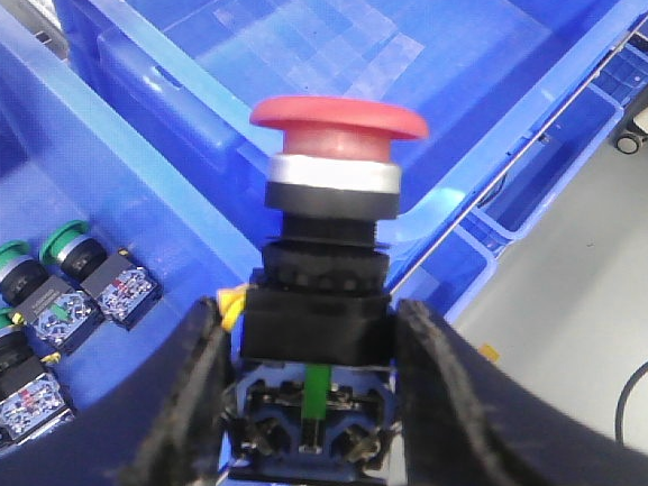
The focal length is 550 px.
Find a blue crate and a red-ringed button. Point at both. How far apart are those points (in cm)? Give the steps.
Blue crate: pixel (473, 47), depth ≈ 55.7 cm
Red-ringed button: pixel (338, 128), depth ≈ 11.5 cm
Difference across the image ≈ 21.8 cm
Depth difference = 55.7 - 11.5 = 44.2 cm
Straight-line distance = √(difference across the image² + depth difference²) = √(21.8² + 44.2²) = 49.3 cm
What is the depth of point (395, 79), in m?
0.53
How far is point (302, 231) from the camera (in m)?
0.12
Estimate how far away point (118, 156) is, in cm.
26.0
